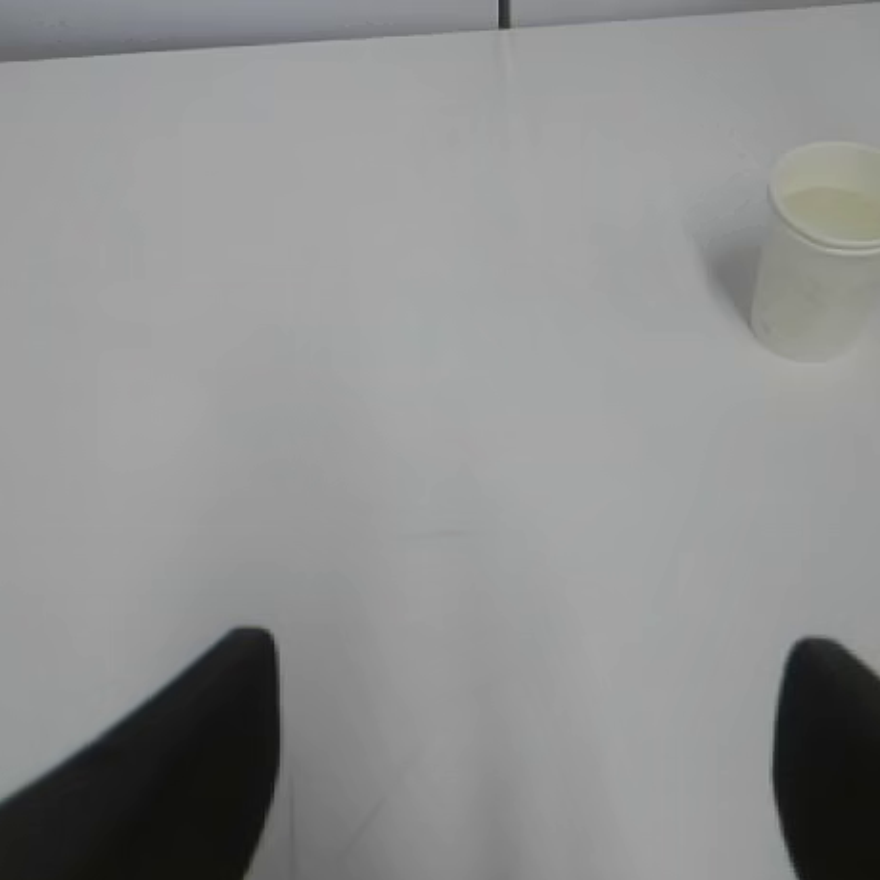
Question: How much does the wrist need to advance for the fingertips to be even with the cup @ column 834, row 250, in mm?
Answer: about 287 mm

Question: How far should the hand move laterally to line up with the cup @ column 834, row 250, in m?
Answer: right 0.122 m

